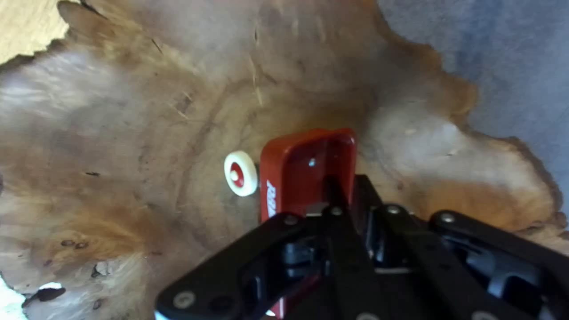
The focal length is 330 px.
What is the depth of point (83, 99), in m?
0.149
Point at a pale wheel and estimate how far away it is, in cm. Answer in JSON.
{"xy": [240, 173], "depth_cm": 17.7}
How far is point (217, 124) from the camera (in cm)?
17.8
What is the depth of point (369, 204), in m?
0.137
